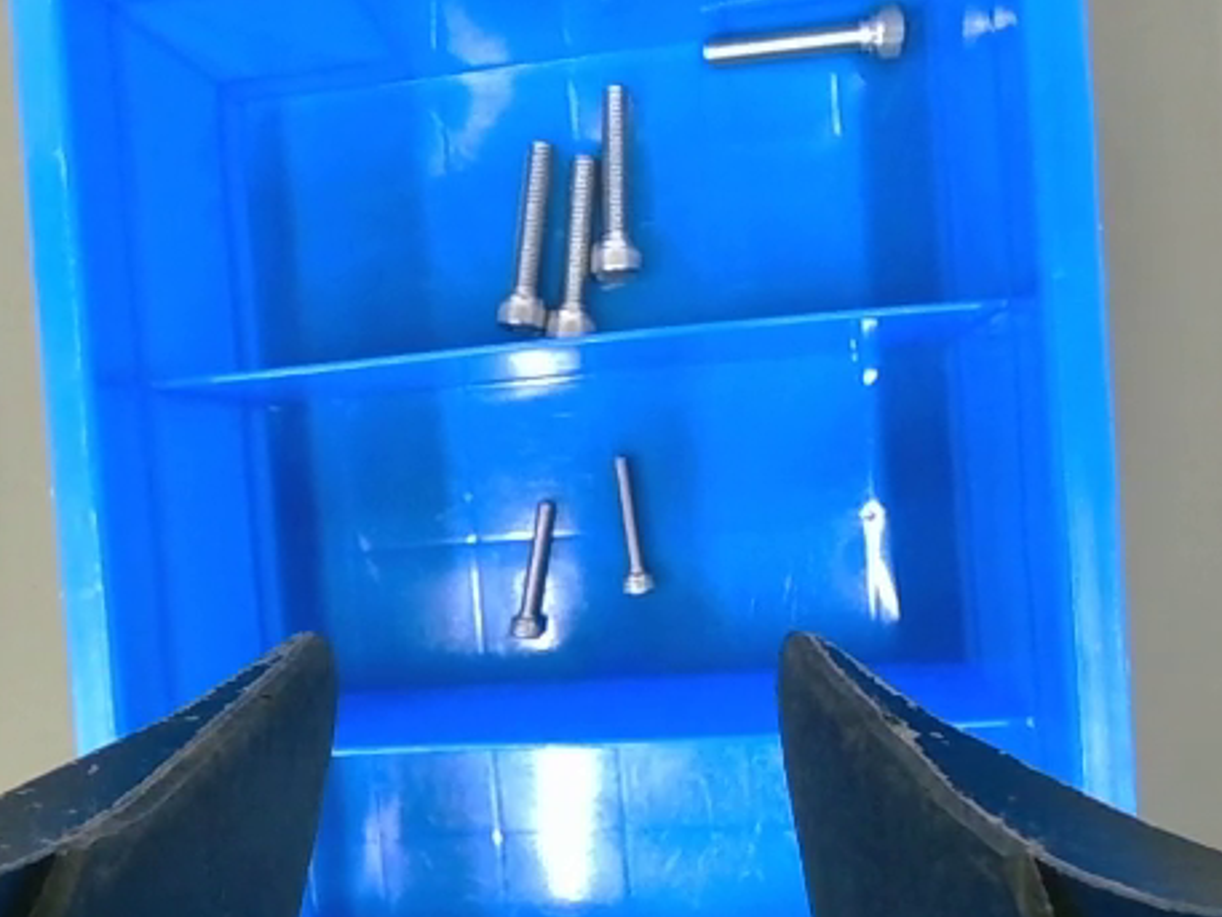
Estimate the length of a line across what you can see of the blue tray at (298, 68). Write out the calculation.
Real size: about 19.8 cm
Edges: (61, 532), (1110, 466)
Size in pixels = sqrt((1110 - 61)^2 + (532 - 466)^2) = 1051 px
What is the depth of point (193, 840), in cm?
9.2
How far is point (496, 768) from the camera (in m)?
0.281
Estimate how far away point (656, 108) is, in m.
0.267
